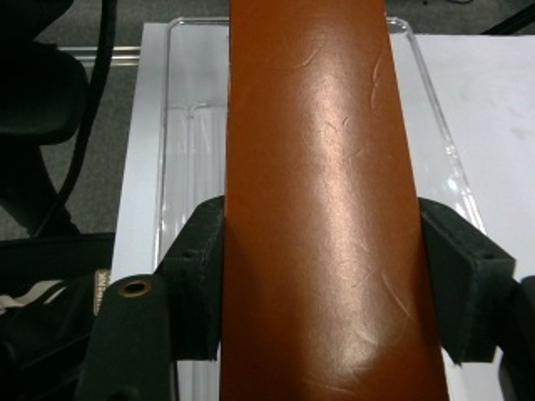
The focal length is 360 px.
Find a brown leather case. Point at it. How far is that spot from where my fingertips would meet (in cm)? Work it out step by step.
Where the fingertips would meet: at (317, 221), depth ≈ 11.2 cm
Brown leather case: at (323, 208), depth ≈ 8.9 cm
Ahead = object depth − fingertip depth = 8.9 − 11.2 = -2.3 cm
Right of the fingertips ≈ 0.0 cm
Down from the fingertips ≈ -0.5 cm
Total distance = √(ahead² + right² + down²) = √((-2.3)² + 0.0² + (-0.5)²) = 2.4 cm
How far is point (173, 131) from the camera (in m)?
0.278
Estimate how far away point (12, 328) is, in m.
0.282
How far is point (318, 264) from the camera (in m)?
0.085
